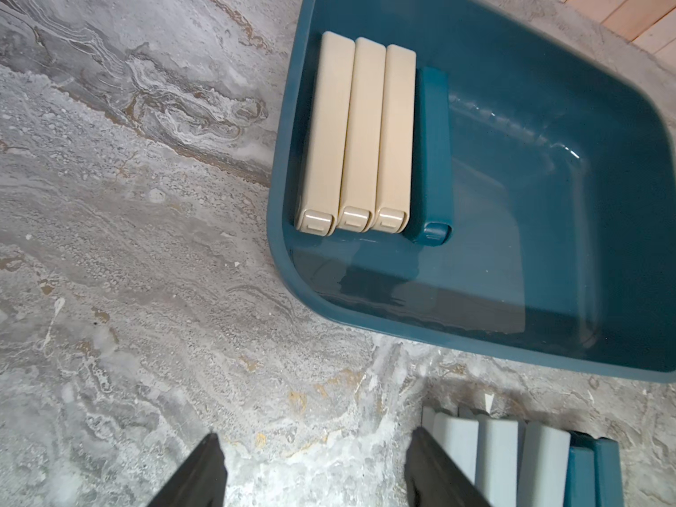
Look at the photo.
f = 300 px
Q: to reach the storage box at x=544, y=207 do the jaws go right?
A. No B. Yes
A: B
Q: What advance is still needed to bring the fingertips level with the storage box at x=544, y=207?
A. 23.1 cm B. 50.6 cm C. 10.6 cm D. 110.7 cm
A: A
